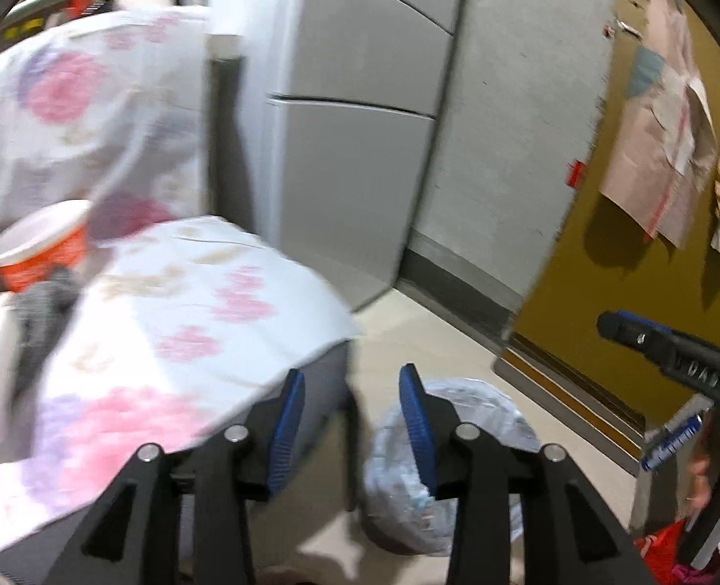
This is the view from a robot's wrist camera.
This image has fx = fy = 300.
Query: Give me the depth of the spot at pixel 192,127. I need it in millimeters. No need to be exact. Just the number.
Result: 316
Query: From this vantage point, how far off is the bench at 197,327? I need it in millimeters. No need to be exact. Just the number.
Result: 193
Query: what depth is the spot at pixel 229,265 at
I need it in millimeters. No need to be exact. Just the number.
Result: 258
